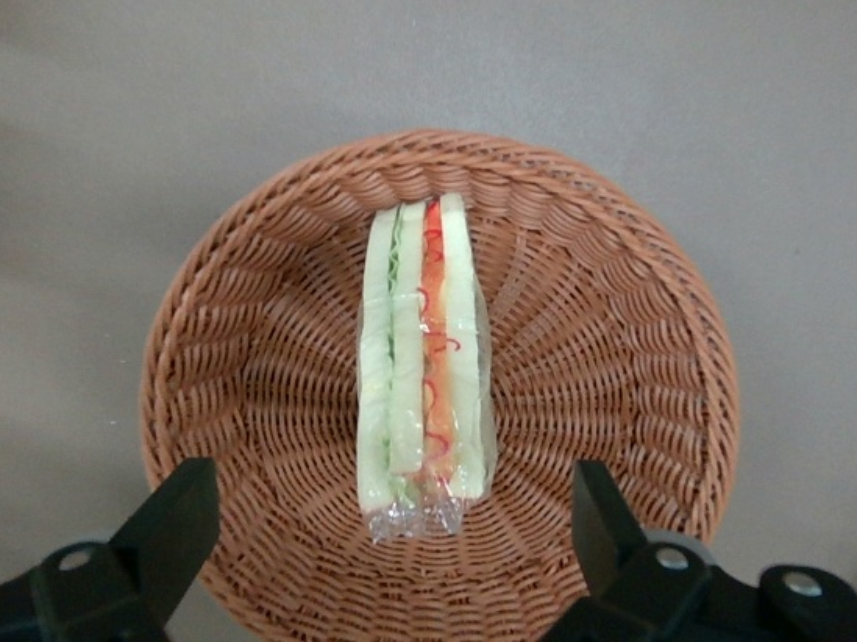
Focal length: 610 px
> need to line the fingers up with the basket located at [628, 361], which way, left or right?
Right
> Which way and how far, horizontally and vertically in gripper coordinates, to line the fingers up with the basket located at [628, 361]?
Right 114mm, down 23mm
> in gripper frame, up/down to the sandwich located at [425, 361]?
Up 4mm
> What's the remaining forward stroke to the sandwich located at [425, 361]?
About 82mm
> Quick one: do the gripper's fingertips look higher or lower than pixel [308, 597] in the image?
Higher
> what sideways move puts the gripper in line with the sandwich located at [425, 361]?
Right 5mm
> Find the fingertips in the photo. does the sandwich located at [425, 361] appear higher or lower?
Higher
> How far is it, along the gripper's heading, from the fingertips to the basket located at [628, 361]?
About 168mm
